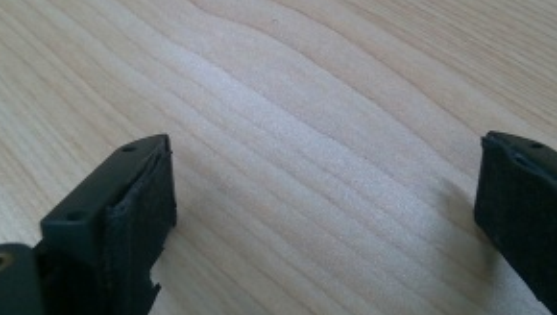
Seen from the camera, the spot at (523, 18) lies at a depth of 13.3 cm.
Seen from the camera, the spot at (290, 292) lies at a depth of 9.7 cm.
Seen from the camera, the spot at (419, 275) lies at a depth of 9.8 cm.
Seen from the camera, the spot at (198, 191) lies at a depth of 10.8 cm.
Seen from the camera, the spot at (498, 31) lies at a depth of 13.1 cm.
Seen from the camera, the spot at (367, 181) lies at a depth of 10.9 cm.
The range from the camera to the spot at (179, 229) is 10.4 cm.
